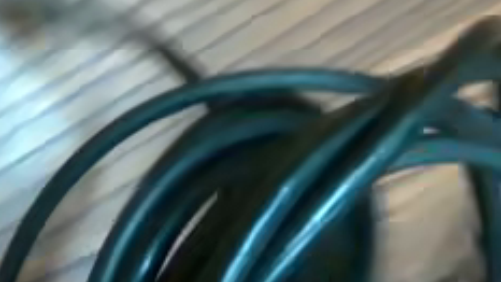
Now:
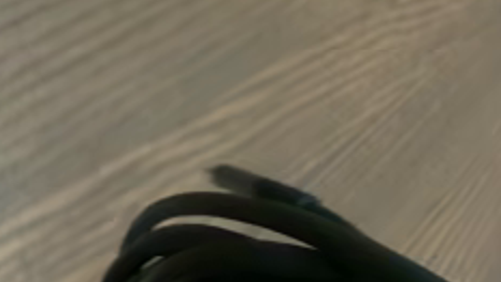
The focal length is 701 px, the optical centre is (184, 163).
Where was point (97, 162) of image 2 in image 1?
out of view
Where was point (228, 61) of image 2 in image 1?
out of view
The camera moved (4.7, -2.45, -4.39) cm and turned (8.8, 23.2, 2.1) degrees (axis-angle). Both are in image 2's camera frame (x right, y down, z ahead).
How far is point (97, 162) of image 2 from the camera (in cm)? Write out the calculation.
In image 1: out of view, so can't triangulate
Depth by eye: about 34.4 cm
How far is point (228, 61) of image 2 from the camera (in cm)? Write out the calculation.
In image 1: out of view, so can't triangulate
Depth by eye: about 42.9 cm
